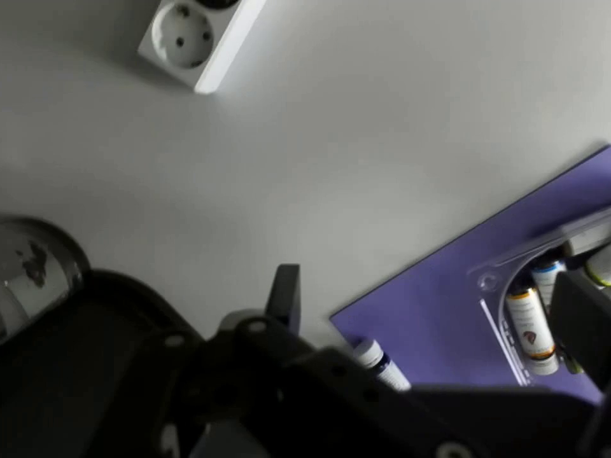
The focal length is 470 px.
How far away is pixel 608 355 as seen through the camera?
122 millimetres

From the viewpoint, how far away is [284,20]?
1.092 feet

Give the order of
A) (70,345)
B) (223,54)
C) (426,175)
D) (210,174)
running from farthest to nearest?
1. (70,345)
2. (210,174)
3. (426,175)
4. (223,54)

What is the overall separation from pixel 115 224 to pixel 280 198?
0.456 feet

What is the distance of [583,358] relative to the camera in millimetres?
133

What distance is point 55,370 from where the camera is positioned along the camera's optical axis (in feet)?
1.312

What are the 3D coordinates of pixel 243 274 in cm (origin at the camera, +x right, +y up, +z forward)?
(-5.1, -3.8, 39.1)

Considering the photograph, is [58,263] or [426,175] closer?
[426,175]

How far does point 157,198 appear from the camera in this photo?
1.255ft

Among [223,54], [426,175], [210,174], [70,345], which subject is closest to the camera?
[223,54]

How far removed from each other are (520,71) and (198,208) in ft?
0.859

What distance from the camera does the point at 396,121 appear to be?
1.119ft

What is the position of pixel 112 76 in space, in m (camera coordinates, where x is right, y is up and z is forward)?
(-0.142, 0.114, 0.360)

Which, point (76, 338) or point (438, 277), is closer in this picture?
point (438, 277)

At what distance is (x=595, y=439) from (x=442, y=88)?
0.298 m

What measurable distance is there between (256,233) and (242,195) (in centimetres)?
3.3

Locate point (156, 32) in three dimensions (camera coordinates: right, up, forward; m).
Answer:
(-0.097, 0.129, 0.314)

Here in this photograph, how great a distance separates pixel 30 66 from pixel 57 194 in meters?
0.098

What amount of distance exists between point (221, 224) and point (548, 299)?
10.23 inches

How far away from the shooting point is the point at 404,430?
2.87 inches

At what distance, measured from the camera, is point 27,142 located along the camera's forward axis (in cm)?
38.4

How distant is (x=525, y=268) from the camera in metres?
0.349

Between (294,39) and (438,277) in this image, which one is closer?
(294,39)
